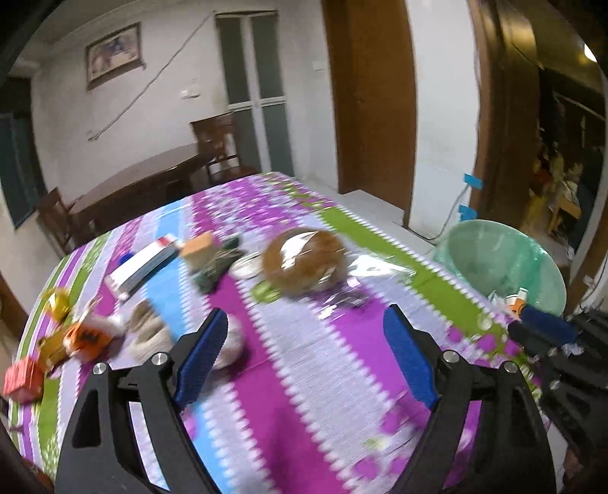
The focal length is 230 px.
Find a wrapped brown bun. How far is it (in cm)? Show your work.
Pixel: (304, 262)
Endpoints: (261, 268), (346, 256)
Size in pixels = sqrt((346 - 261)**2 + (268 - 256)**2) = 86 px
Real size ~ 9.2 cm
Distance = focal length * real size / size in pixels = 230 * 9.2 / 86 = 24.6 cm
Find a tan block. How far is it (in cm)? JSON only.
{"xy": [198, 243], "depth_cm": 29.6}
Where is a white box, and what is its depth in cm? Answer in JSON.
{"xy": [144, 266], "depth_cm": 29.1}
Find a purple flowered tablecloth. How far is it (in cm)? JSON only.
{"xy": [289, 380], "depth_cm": 16.9}
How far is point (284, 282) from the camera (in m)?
0.237
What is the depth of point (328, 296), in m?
0.237
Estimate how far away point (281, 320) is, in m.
0.220
